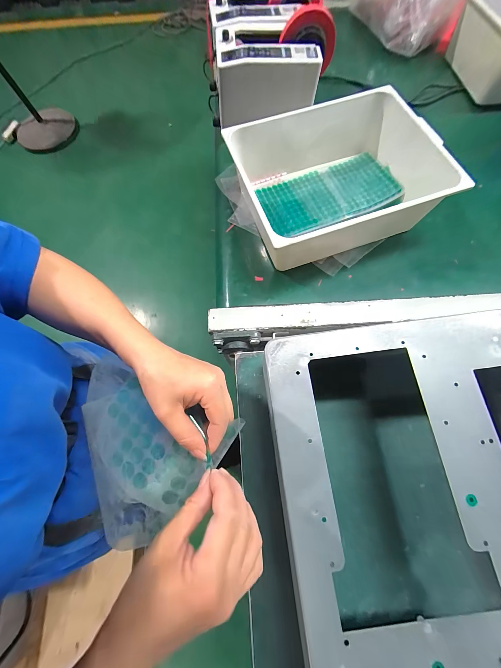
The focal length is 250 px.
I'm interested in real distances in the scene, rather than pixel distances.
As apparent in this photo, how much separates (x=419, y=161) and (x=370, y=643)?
73.3 cm

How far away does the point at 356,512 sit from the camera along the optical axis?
401 millimetres

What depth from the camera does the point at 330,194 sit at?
0.536 m

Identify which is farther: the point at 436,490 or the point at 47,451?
the point at 436,490

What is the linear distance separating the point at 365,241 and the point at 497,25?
2.374ft

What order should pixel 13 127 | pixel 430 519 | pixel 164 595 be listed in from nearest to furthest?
pixel 164 595 < pixel 430 519 < pixel 13 127

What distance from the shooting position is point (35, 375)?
8.62 inches

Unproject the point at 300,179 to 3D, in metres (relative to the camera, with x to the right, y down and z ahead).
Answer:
(0.110, -0.340, 0.542)

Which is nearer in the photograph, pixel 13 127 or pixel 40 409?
pixel 40 409

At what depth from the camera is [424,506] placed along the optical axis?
0.384 meters

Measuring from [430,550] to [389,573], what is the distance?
7.0 cm

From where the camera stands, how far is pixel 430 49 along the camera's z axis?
744 mm

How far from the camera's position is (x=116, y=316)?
24.4 centimetres

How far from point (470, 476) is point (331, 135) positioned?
64.6 centimetres

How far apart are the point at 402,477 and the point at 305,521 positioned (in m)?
0.232

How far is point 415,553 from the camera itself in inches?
14.44

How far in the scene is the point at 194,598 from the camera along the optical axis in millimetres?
143

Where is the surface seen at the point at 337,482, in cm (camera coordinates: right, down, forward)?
(14.6, 25.0, 41.4)

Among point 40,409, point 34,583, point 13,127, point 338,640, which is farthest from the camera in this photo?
point 13,127

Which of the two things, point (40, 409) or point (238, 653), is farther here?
point (238, 653)

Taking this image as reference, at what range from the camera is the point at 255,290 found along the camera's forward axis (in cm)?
48.9

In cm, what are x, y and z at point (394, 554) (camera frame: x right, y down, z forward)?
(21.9, 33.4, 37.3)

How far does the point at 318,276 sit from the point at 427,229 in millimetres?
271
